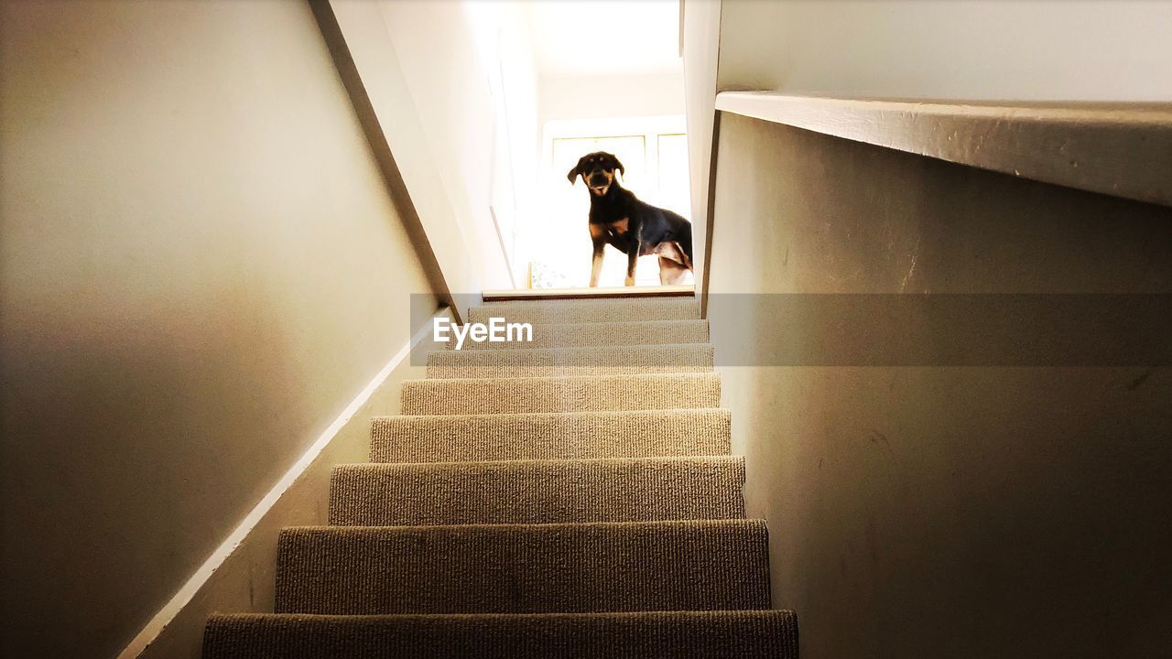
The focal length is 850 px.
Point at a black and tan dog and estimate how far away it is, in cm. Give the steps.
Pixel: (631, 221)
Endpoints: (577, 165), (682, 278)
Size in the image = sqrt((682 - 577)^2 + (278 - 165)^2) = 154 px
Actual size: about 62.6 cm
Depth = focal length * actual size / size in the image = 850 * 62.6 / 154 = 345.5 cm
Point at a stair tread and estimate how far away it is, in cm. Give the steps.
Pixel: (526, 568)
Endpoints: (279, 572), (768, 566)
Size in the image = sqrt((768 - 279)^2 + (572 - 566)^2) = 489 px
Actual size: about 82.3 cm
Depth = focal length * actual size / size in the image = 850 * 82.3 / 489 = 143.1 cm
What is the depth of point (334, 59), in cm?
175.0
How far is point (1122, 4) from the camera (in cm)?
116.0
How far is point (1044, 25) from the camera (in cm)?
122.5
